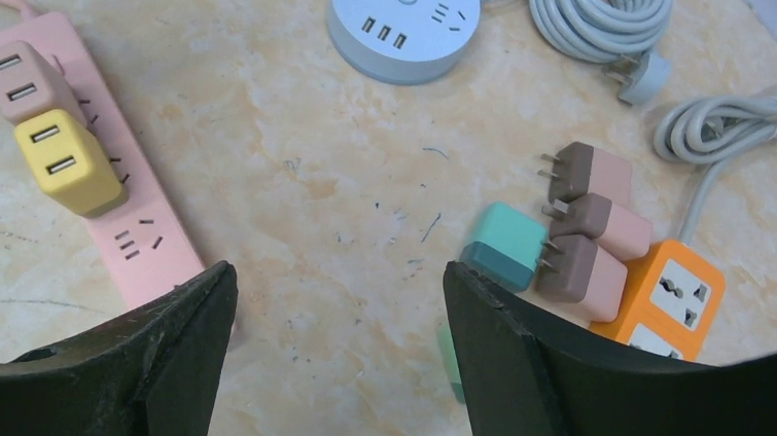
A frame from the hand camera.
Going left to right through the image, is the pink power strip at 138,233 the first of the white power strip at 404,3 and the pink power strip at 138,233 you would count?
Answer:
yes
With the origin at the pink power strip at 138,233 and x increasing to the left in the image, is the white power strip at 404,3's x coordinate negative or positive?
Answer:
negative
